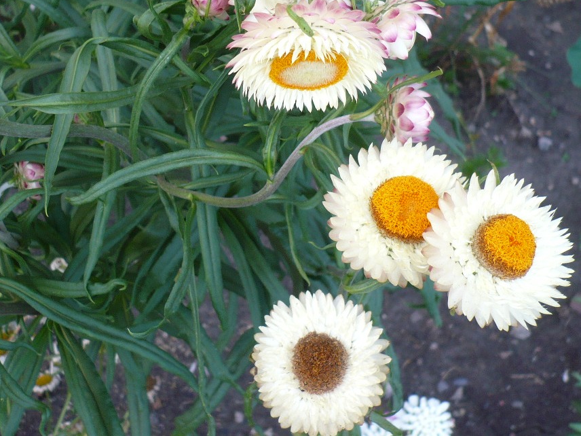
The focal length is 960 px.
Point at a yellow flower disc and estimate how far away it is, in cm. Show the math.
Pixel: (307, 71)
Edge pixels: (269, 73), (348, 68)
Size in the image = sqrt((348 - 269)^2 + (73 - 68)^2) = 79 px
Physical size: about 3.0 cm
Distance from the camera = focal length * physical size / size in the image = 960 * 3.0 / 79 = 36.5 cm
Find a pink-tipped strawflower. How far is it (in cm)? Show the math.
Pixel: (307, 55)
Edge pixels: (227, 64), (379, 47)
Size in the image = sqrt((379 - 227)^2 + (64 - 47)^2) = 153 px
Physical size: about 5.7 cm
Distance from the camera = focal length * physical size / size in the image = 960 * 5.7 / 153 = 35.8 cm
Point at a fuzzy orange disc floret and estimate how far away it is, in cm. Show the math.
Pixel: (403, 208)
Edge pixels: (396, 238), (412, 176)
Size in the image = sqrt((412 - 396)^2 + (238 - 176)^2) = 64 px
Physical size: about 2.4 cm
Distance from the camera = focal length * physical size / size in the image = 960 * 2.4 / 64 = 36.0 cm
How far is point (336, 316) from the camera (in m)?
0.405
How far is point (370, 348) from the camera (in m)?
0.402
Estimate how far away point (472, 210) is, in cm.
35.7
